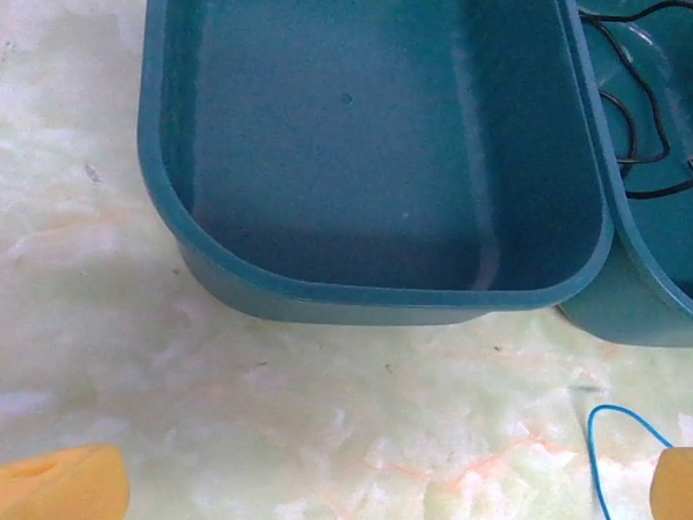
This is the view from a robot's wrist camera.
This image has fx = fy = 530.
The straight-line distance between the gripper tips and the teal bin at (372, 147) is 6.9 inches.
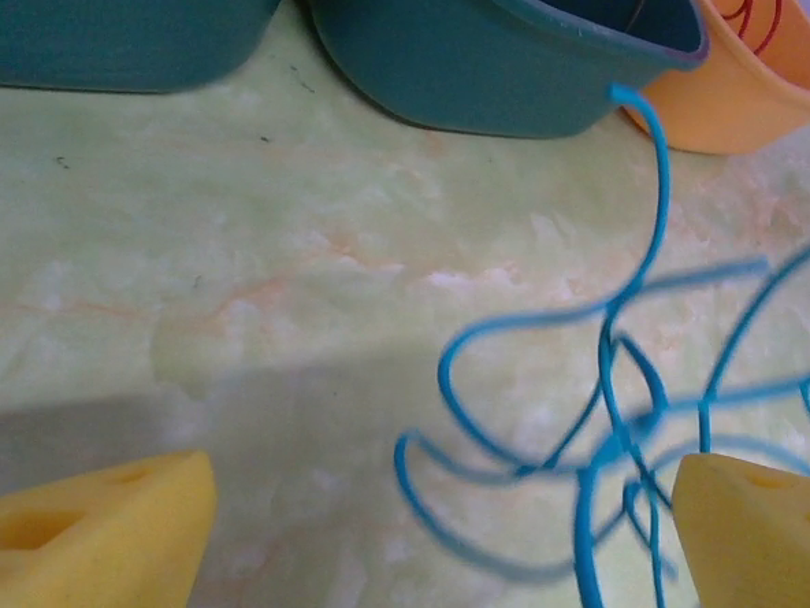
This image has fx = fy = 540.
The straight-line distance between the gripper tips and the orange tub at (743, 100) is 9.8 inches.
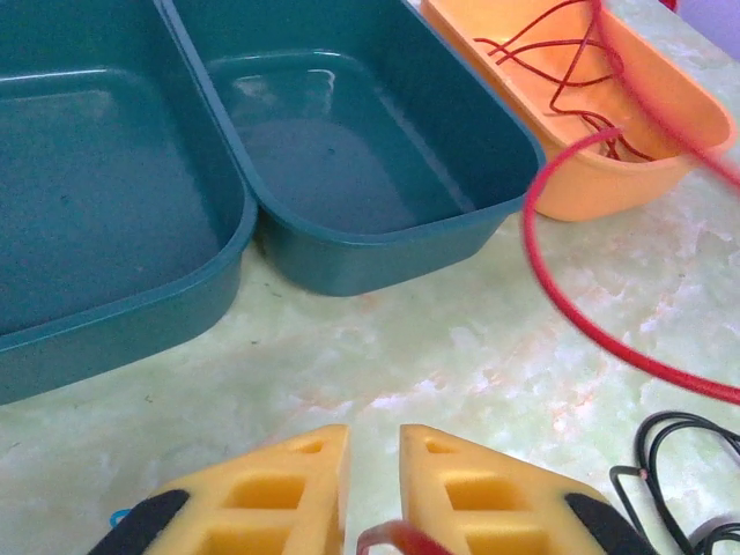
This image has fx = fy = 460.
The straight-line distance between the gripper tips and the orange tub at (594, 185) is 9.5 inches.
